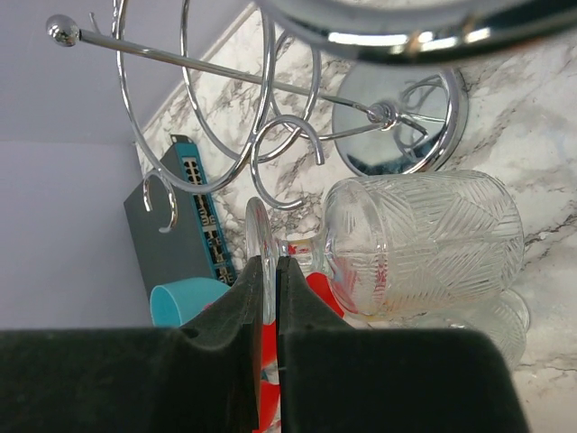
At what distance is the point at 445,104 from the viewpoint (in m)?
0.324

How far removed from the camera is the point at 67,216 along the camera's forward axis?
0.756 m

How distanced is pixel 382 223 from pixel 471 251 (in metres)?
0.040

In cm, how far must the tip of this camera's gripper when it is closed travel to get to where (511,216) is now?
10.4

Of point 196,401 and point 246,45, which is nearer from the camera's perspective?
point 196,401

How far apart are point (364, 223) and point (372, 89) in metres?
0.270

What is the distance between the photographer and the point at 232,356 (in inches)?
2.42

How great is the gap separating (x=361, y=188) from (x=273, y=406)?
388mm

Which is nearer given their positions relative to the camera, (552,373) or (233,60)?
(552,373)

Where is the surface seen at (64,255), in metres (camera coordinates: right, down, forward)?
(-0.475, 0.077, 0.733)

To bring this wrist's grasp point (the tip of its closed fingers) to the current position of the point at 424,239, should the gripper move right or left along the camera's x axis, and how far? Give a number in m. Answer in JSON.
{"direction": "right", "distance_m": 0.060}

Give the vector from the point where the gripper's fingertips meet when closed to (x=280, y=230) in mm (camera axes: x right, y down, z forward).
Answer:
(-9, -3, 374)

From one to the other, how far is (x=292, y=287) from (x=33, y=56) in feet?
2.026

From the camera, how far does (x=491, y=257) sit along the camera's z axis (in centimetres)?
14.9

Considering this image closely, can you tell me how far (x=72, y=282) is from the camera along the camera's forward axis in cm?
72.9

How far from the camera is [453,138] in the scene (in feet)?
1.070

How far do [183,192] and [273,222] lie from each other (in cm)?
19.3

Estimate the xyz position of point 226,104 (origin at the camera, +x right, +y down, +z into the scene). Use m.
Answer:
(-0.106, -0.189, 0.580)

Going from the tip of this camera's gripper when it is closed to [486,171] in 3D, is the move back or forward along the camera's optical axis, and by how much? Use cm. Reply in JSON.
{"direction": "forward", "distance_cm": 17.3}

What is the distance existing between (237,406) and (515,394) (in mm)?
52

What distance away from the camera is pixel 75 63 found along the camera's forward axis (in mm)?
554

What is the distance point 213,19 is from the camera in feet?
1.755

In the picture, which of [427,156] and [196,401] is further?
[427,156]

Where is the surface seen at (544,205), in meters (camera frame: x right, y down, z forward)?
(0.213, -0.012, 0.293)

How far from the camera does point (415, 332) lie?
0.110 ft

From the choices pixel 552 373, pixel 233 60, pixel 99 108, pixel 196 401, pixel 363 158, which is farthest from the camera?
pixel 99 108

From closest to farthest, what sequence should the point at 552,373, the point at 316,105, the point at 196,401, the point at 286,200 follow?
the point at 196,401 → the point at 552,373 → the point at 316,105 → the point at 286,200
